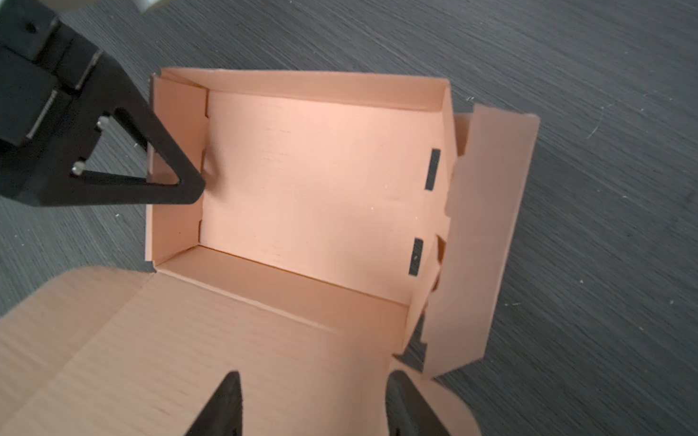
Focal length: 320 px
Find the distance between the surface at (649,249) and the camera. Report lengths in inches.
About 8.2 in.

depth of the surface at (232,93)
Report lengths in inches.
Its depth is about 7.4 in.

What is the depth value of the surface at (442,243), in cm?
The camera is 11.8 cm from the surface at (442,243).

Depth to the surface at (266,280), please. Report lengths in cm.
Somewhere near 18.7 cm.

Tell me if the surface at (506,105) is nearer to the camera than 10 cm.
No

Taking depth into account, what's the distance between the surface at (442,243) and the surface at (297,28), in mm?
~249 mm

